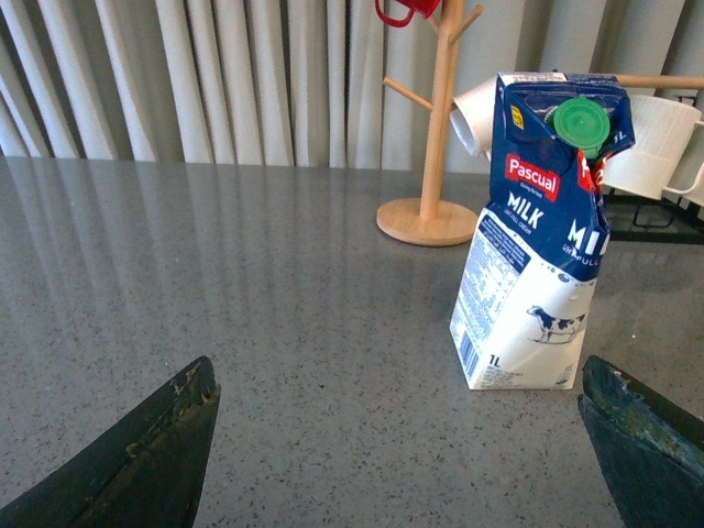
Distance from the claw tips to the wooden mug tree seen at (426, 220) is estimated at 0.45 m.
For alignment with the green cap, the direction of travel is right.
Measured along the approach axis, the fingertips are short of the green cap by 0.16 m.
In the camera picture, the vertical way to aim at the green cap is up.
